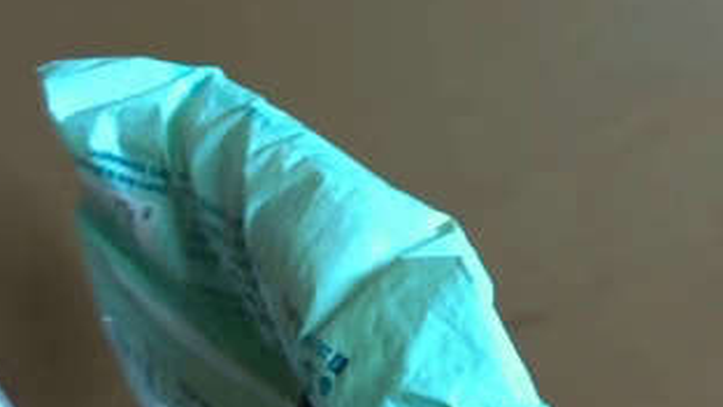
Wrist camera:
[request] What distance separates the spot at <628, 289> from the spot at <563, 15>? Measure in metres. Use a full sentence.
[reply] A straight line from the spot at <628, 289> to the spot at <563, 15> would be 0.095 metres long.
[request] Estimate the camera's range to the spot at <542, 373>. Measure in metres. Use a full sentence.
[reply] The range from the camera to the spot at <542, 373> is 0.265 metres.
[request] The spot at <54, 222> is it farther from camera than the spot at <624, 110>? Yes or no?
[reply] Yes.
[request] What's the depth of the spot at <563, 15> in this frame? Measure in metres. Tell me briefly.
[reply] The spot at <563, 15> is at a depth of 0.233 metres.
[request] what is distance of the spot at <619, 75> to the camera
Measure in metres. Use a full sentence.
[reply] From the viewpoint of this photo, the spot at <619, 75> is 0.234 metres away.
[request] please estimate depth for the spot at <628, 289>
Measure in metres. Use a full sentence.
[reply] Seen from the camera, the spot at <628, 289> lies at a depth of 0.252 metres.
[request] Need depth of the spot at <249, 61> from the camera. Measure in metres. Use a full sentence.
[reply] The picture puts the spot at <249, 61> at a depth of 0.256 metres.
